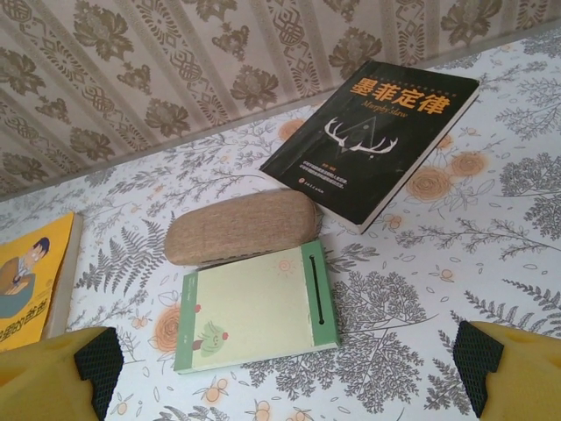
How much length does the tan case have in inches?
=> ~6.3 in.
need distance the black book at (351, 157) to the tan case at (264, 223)
Give it in inches.
=> ~4.7 in.
